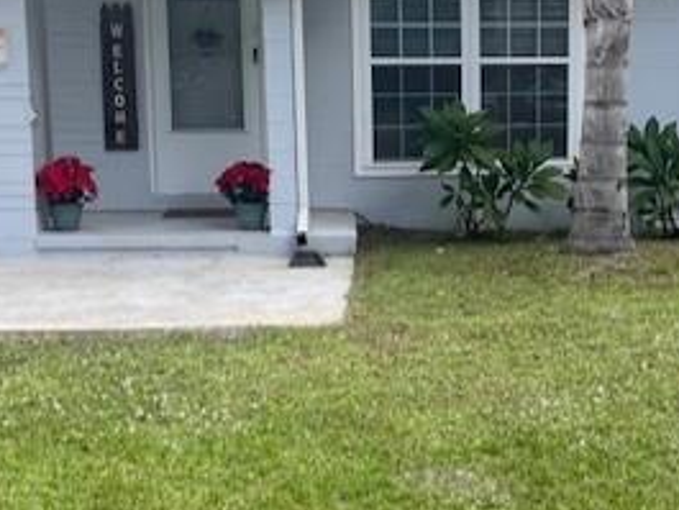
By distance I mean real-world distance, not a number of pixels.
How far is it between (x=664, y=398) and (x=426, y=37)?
5.81 meters

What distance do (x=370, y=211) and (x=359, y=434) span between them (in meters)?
5.95

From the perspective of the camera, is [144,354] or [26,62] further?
[26,62]

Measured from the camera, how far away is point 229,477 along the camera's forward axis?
4.18 meters

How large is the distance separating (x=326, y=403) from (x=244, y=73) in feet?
19.6

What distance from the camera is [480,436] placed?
4.55 metres

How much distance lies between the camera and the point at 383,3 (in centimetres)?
1024

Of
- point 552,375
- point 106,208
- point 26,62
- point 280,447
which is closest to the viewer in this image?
point 280,447

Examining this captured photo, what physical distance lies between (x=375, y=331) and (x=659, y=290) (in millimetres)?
2035

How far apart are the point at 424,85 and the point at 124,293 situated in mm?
3692

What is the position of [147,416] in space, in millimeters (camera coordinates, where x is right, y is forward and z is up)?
(-739, 4939, -627)

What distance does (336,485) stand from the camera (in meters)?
4.08

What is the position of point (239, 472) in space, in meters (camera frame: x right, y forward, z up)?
(-0.33, 4.24, -0.73)

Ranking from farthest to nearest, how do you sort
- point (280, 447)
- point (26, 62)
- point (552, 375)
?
point (26, 62) > point (552, 375) > point (280, 447)

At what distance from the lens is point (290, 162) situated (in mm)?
8977

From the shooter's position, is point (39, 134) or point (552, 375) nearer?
point (552, 375)

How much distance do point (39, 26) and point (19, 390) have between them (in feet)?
18.2

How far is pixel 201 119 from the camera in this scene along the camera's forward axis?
10707mm

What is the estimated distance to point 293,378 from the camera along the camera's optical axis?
18.0ft

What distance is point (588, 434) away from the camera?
4541mm

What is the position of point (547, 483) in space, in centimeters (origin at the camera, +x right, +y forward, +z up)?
(69, 405, -75)

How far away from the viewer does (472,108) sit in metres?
10.3

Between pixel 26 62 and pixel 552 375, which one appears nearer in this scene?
pixel 552 375
